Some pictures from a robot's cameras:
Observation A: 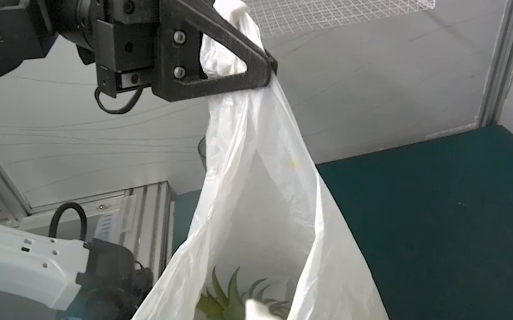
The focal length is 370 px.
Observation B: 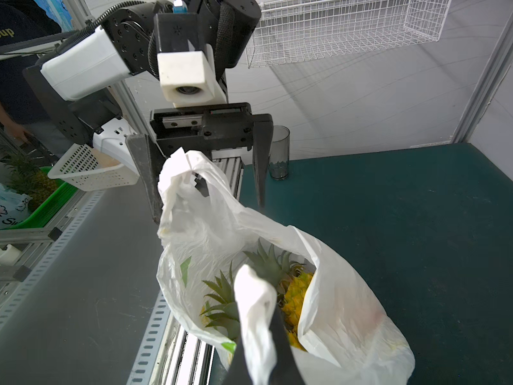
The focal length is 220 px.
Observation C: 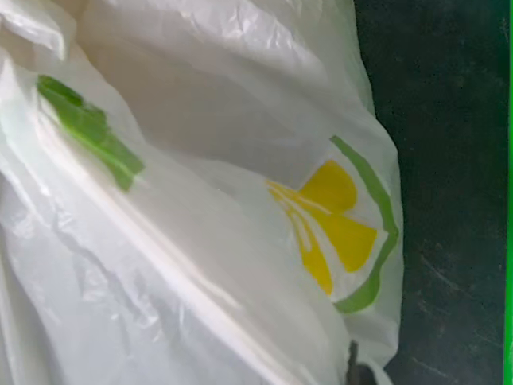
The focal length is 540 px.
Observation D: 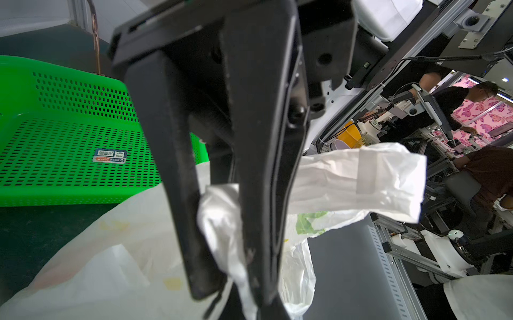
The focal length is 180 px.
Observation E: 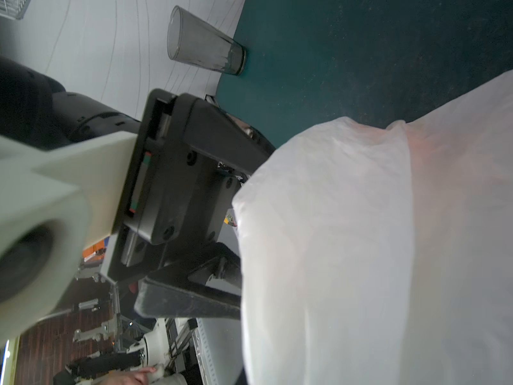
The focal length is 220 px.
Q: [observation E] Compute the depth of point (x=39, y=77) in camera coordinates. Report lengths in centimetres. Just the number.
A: 13
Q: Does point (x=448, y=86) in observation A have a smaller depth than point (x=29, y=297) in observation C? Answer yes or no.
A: no
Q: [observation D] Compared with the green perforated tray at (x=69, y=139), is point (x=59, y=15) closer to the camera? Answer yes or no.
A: no
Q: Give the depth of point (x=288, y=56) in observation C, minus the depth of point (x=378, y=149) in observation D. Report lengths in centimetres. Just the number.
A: 9
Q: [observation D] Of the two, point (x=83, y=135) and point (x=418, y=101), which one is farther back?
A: point (x=418, y=101)
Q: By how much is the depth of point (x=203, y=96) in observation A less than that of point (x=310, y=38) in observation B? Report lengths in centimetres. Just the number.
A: 30
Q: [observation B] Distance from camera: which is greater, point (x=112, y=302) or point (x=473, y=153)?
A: point (x=473, y=153)
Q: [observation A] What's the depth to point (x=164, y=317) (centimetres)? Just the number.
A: 22
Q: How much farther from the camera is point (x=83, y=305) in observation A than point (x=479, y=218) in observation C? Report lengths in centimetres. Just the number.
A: 17
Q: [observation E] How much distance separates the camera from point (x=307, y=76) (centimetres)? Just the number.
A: 34
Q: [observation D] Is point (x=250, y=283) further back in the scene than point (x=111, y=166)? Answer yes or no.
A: no
